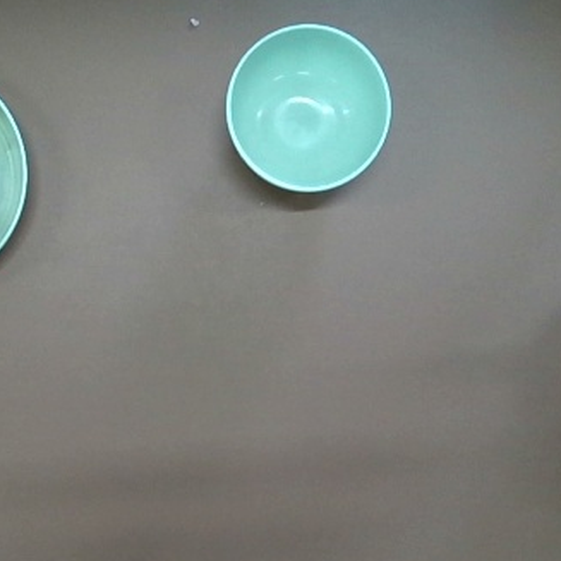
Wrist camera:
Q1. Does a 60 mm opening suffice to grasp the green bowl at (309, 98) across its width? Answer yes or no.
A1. No.

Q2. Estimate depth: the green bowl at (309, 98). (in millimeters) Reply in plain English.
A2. The scene depth at the green bowl at (309, 98) is 580 mm.

